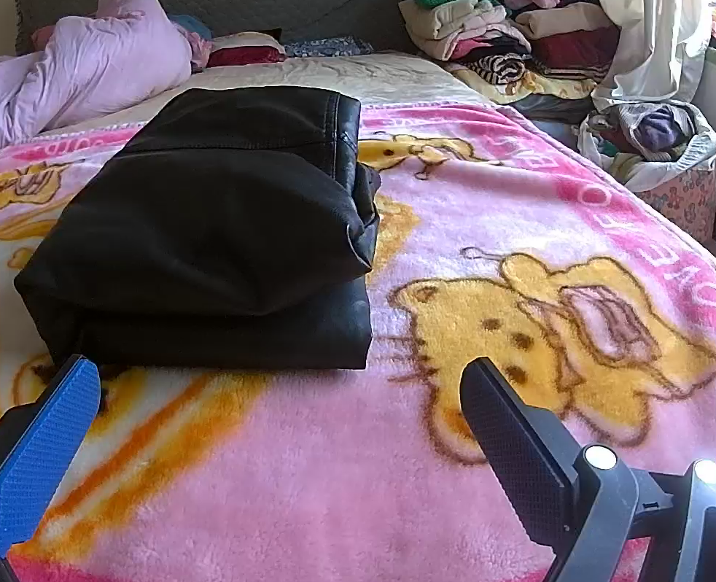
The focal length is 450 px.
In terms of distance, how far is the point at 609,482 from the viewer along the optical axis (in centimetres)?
6.8

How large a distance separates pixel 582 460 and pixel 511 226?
0.34 m

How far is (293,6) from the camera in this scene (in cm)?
174.0

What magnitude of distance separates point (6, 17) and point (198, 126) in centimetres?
269.1

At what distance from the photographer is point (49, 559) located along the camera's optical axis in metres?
0.14

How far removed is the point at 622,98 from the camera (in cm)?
134.6

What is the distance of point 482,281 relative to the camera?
320 millimetres

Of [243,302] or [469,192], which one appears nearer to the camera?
[243,302]

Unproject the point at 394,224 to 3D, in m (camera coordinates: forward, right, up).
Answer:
(0.403, 0.034, 0.060)

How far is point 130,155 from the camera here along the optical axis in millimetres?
292

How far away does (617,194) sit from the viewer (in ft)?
1.44

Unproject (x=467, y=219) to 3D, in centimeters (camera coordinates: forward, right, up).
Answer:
(40.7, 10.4, 6.4)

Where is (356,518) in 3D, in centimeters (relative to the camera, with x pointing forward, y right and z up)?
(17.8, 0.3, -9.9)

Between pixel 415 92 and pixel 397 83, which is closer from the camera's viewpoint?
pixel 415 92

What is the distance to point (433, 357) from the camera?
25.8 cm

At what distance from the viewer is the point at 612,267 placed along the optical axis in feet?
1.08

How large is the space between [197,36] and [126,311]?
5.190ft

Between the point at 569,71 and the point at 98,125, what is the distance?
163.1cm

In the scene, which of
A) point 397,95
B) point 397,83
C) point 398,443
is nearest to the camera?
point 398,443

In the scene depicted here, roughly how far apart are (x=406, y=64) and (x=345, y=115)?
4.124 feet

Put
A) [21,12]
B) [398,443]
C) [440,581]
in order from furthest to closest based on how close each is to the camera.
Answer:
[21,12]
[398,443]
[440,581]

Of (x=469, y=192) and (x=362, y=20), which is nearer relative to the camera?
(x=469, y=192)

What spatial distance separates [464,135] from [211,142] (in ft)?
1.52
